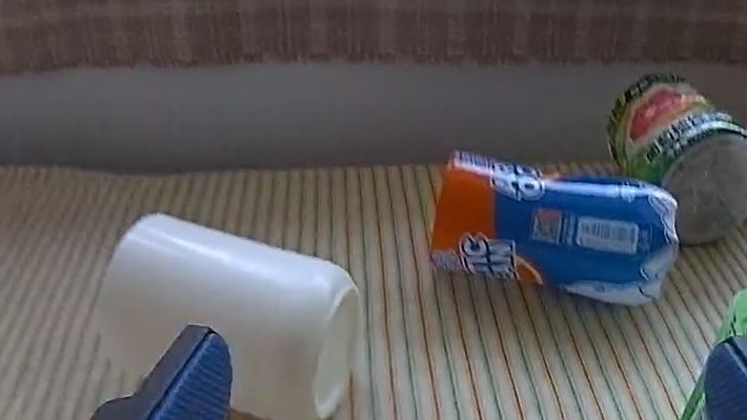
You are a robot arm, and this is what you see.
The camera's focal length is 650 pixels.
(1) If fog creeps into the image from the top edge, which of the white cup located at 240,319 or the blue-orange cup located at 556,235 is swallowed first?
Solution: the blue-orange cup
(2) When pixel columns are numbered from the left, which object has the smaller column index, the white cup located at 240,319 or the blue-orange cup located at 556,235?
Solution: the white cup
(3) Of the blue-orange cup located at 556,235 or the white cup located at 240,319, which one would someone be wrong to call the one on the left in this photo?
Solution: the blue-orange cup
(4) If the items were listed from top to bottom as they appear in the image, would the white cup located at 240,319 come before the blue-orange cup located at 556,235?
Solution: no
